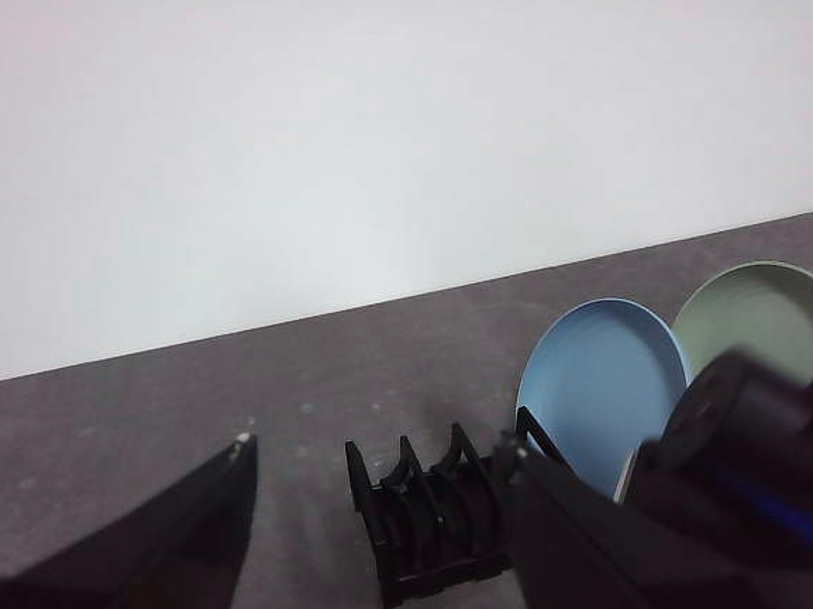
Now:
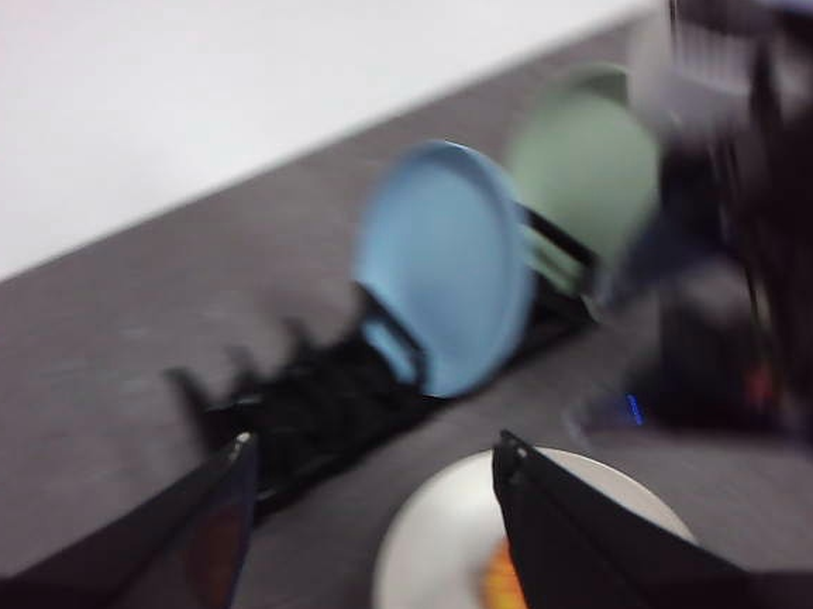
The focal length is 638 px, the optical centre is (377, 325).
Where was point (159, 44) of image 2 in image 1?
[383, 179]
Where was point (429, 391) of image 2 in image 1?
hidden
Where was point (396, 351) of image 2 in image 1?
hidden
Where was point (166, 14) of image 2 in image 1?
[396, 158]
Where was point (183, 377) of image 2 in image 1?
[347, 451]
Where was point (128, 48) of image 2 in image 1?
[359, 179]
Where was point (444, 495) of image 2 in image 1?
out of view
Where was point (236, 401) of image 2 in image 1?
[385, 485]
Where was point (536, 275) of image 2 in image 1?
hidden
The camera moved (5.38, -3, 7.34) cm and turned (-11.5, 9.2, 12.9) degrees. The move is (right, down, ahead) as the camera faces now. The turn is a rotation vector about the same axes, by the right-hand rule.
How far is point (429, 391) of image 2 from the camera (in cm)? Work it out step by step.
Match in image 1: hidden, so can't triangulate
Depth by eye ~ 51.2 cm
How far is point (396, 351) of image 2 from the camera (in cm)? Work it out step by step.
Match in image 1: hidden, so can't triangulate
Depth by eye ~ 55.6 cm
